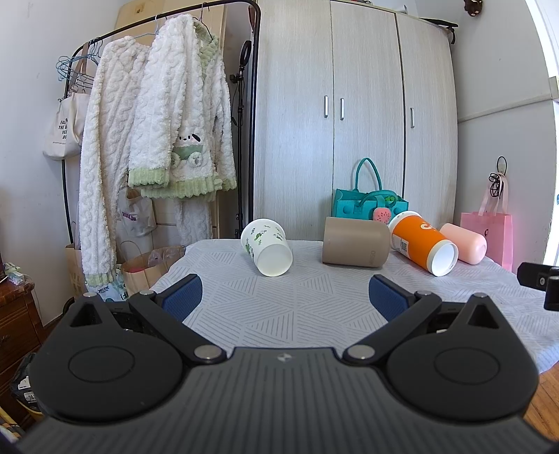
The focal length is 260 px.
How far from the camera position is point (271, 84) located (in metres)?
1.001

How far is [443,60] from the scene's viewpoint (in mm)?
1002

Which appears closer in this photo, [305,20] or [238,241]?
[238,241]

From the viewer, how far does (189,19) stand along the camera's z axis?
63.1 cm

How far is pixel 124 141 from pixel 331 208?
0.864 m

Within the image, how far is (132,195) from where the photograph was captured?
1101mm

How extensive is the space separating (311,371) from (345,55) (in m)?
1.236

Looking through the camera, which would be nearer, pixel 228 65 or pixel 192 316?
pixel 192 316

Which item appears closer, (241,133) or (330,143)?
(330,143)

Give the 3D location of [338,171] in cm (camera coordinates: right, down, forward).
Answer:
(23.7, -19.0, 108.7)

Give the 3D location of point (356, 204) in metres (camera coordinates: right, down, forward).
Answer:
(0.265, -0.044, 0.911)

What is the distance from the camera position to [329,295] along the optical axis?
1.006 ft

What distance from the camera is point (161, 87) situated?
59.1cm

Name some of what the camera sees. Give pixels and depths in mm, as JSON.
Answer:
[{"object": "grey patterned tablecloth", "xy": [297, 307], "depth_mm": 277}]

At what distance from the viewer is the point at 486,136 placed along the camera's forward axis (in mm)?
885

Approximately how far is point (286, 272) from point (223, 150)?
2.429ft

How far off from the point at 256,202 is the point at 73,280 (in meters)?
1.010

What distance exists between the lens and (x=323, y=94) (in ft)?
3.350
